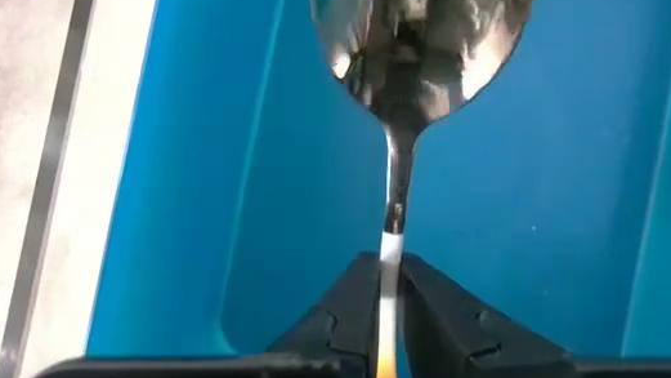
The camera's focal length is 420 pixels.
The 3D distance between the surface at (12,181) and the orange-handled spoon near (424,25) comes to 65 inches.
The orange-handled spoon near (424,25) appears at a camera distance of 3 inches.
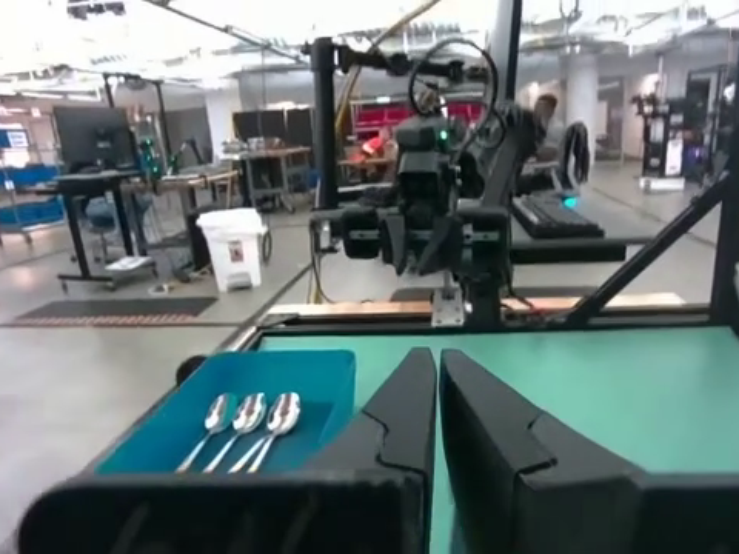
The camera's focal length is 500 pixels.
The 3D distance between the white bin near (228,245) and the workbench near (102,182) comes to 46 inches.
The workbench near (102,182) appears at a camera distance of 160 inches.
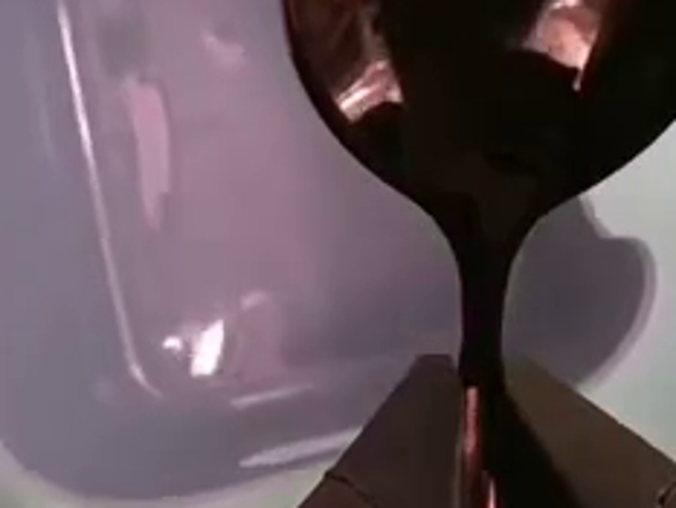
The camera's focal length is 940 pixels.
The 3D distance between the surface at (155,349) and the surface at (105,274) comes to 1 inch.
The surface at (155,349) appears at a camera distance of 11 inches.
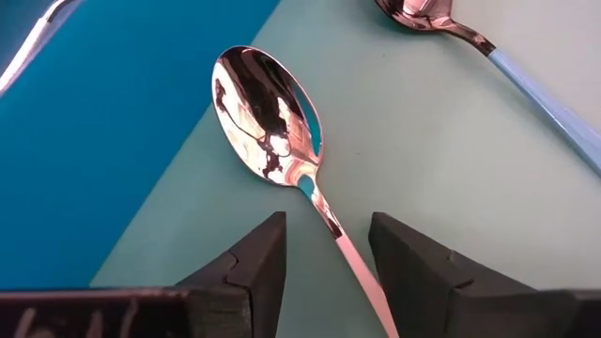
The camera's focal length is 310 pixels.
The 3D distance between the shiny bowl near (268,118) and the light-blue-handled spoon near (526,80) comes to 4 inches.
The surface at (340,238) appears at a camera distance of 4 inches.
